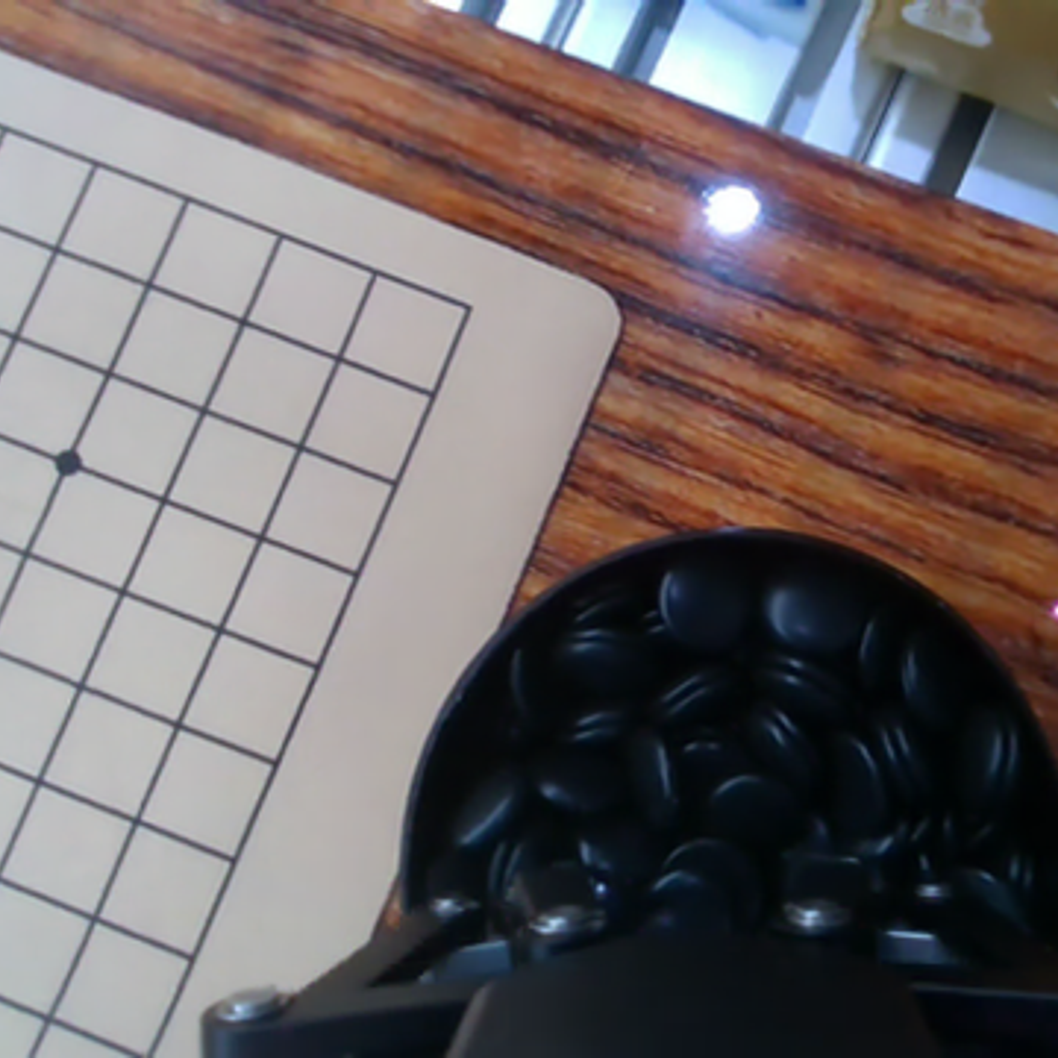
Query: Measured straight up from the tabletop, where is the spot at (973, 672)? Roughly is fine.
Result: It's 46 mm up.
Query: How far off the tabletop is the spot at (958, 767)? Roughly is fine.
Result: It's 41 mm up.
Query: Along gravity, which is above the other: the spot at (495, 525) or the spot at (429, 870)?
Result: It's the spot at (429, 870).
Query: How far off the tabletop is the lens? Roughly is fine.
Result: It's 305 mm up.
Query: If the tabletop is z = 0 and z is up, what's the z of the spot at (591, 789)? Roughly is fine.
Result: It's 38 mm up.
